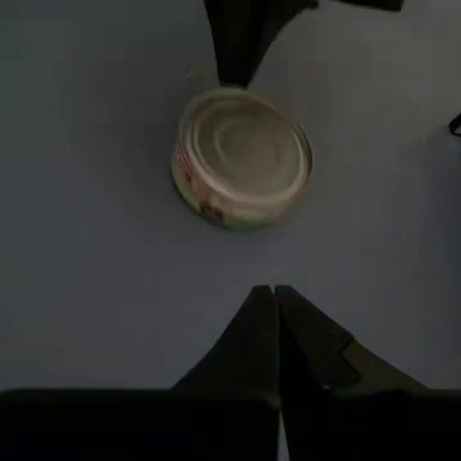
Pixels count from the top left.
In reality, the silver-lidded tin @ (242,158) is 8.0 cm wide.
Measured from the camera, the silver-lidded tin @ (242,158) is 24.2 cm away.
